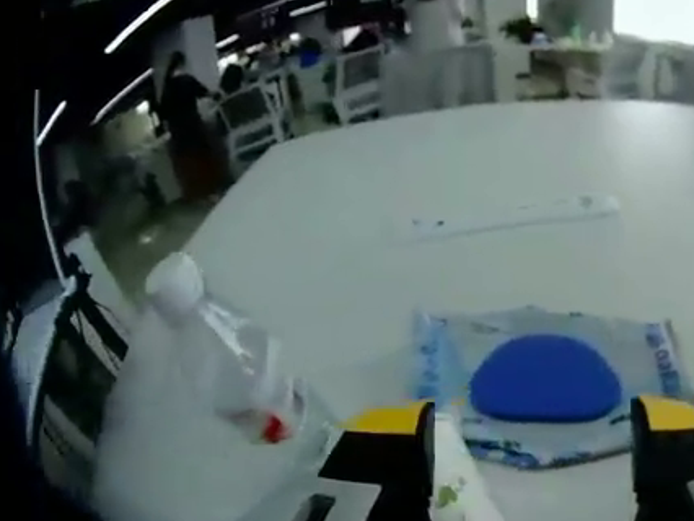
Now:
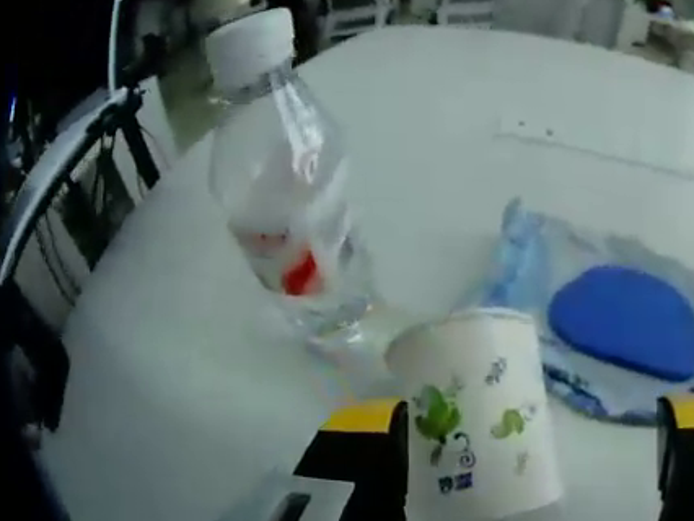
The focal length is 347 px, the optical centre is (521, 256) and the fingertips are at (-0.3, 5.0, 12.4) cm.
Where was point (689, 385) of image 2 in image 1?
[607, 418]
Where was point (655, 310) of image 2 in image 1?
[562, 363]
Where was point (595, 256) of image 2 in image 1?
[499, 335]
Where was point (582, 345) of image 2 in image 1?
[505, 415]
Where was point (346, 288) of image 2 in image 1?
[308, 425]
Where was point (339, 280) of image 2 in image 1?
[301, 422]
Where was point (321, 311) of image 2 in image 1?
[296, 448]
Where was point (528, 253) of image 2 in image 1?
[440, 352]
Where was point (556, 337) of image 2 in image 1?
[481, 415]
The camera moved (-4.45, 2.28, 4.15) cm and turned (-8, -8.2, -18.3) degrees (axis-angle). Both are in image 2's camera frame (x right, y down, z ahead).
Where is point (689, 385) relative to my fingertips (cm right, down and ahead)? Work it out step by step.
Same point in image 1: (607, 418)
Lens distortion: too large to triangulate
Estimated depth: about 18.9 cm
Right of the camera: about 10.6 cm
Down from the camera: about 8.1 cm
From the fingertips = (right, down, depth) - fingertips = (10.6, 8.1, 18.9) - (-0.3, 5.0, 12.4) = (10.9, 3.1, 6.5) cm
If I closed now, would that point be between the fingertips? no
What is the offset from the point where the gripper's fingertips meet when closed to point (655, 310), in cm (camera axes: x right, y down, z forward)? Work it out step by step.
Same point in image 1: (562, 363)
Lens distortion: too large to triangulate
Estimated depth: about 21.7 cm
Right of the camera: about 9.0 cm
Down from the camera: about 3.6 cm
From the fingertips = (right, down, depth) - fingertips = (9.0, 3.6, 21.7) - (-0.3, 5.0, 12.4) = (9.3, -1.4, 9.3) cm
If I closed now, would that point be between the fingertips? no
